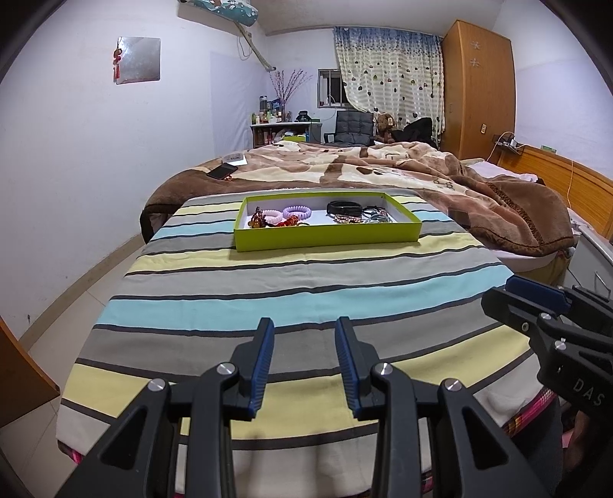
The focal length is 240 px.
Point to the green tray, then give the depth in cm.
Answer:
[329,233], 31.6 cm

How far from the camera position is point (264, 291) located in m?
0.25

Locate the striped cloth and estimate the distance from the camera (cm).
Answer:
[268,284], 25.8 cm

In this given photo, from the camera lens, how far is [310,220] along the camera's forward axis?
1.311ft

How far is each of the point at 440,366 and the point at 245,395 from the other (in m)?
0.17

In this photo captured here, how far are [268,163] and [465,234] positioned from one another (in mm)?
974

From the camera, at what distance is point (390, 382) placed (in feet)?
0.23

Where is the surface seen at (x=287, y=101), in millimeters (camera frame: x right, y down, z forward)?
(-201, -2037, 2458)

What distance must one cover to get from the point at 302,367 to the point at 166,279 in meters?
0.20

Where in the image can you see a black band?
(344,208)

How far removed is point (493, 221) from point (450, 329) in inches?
25.27

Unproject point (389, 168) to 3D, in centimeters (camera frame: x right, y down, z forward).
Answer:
(44.2, -48.8, 108.8)

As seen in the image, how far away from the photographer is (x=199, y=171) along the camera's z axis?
35.00 inches

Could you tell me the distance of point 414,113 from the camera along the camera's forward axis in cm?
208.6

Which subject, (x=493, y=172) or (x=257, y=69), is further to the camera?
(x=257, y=69)

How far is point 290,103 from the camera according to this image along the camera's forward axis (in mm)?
2466

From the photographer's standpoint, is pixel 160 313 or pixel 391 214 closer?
pixel 160 313

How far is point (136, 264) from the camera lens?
0.952 feet

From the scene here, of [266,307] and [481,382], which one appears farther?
[266,307]

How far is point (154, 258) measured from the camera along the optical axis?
0.30 metres
